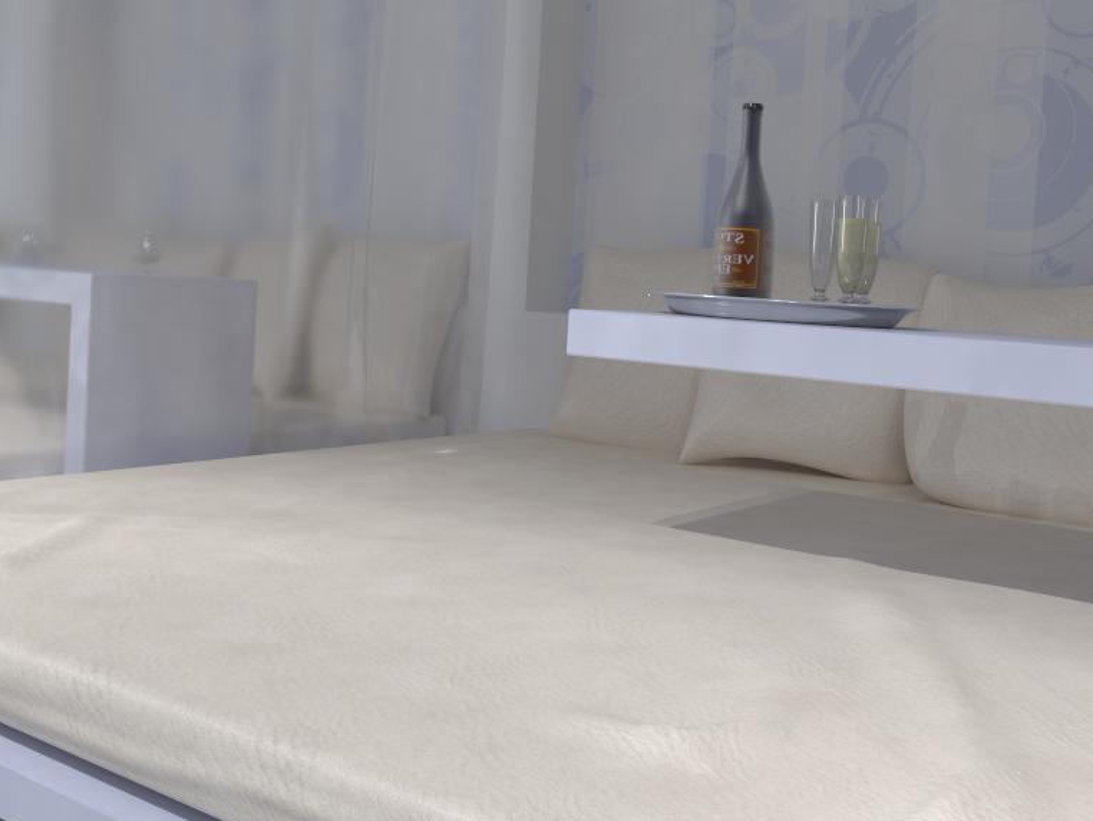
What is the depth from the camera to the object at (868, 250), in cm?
182.2
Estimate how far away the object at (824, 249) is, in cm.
185.9
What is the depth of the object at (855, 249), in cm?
176.6
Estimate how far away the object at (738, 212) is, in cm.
190.5
